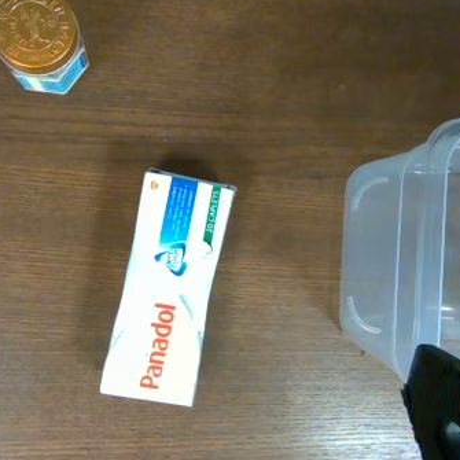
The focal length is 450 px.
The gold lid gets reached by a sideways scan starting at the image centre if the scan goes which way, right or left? Left.
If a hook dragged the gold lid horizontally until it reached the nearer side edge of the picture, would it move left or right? Left.
